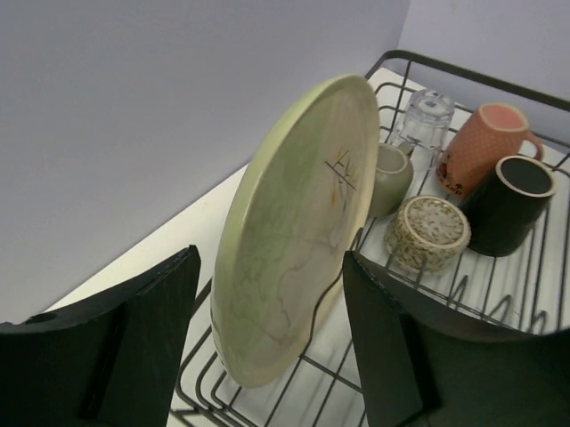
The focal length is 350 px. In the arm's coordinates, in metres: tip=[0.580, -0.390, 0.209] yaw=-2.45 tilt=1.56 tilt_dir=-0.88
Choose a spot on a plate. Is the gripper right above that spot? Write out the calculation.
Plate: pixel (297, 213)
Where the gripper would land: (270, 319)
Offset right in the image ≈ 0.014 m
Offset up in the image ≈ 0.048 m
Image right, in the arm's axes = (cos(yaw), sin(yaw)) = (cos(-2.45), sin(-2.45)) = (-0.770, -0.638)
Image up, in the arm's axes = (-sin(yaw), cos(yaw)) = (0.638, -0.770)
Move = offset right × image right + offset up × image up = 0.014 × (-0.770, -0.638) + 0.048 × (0.638, -0.770) = (0.020, -0.046) m
Target = tip + move = (0.580, -0.390) + (0.020, -0.046) = (0.600, -0.436) m
Distance to move = √(0.020² + (-0.046)²) = 0.050 m
Lined up (within 0.02 m)? 0.050 ≥ 0.02, so no
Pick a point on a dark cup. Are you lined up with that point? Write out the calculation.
Dark cup: pixel (505, 205)
Where the gripper would land: (270, 319)
Offset right in the image ≈ 0.198 m
Offset up in the image ≈ 0.117 m
Image right, in the arm's axes = (cos(yaw), sin(yaw)) = (cos(-2.45), sin(-2.45)) = (-0.770, -0.638)
Image up, in the arm's axes = (-sin(yaw), cos(yaw)) = (0.638, -0.770)
Move = offset right × image right + offset up × image up = 0.198 × (-0.770, -0.638) + 0.117 × (0.638, -0.770) = (-0.078, -0.216) m
Target = tip + move = (0.580, -0.390) + (-0.078, -0.216) = (0.502, -0.606) m
Distance to move = √((-0.078)² + (-0.216)²) = 0.230 m
Lined up (within 0.02 m)? 0.230 ≥ 0.02, so no
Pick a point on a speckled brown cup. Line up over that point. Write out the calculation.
Speckled brown cup: pixel (428, 231)
Where the gripper would land: (270, 319)
Offset right in the image ≈ 0.135 m
Offset up in the image ≈ 0.104 m
Image right, in the arm's axes = (cos(yaw), sin(yaw)) = (cos(-2.45), sin(-2.45)) = (-0.770, -0.638)
Image up, in the arm's axes = (-sin(yaw), cos(yaw)) = (0.638, -0.770)
Move = offset right × image right + offset up × image up = 0.135 × (-0.770, -0.638) + 0.104 × (0.638, -0.770) = (-0.038, -0.166) m
Target = tip + move = (0.580, -0.390) + (-0.038, -0.166) = (0.542, -0.556) m
Distance to move = √((-0.038)² + (-0.166)²) = 0.170 m
Lined up to begin with (within 0.02 m)? 0.170 ≥ 0.02, so no
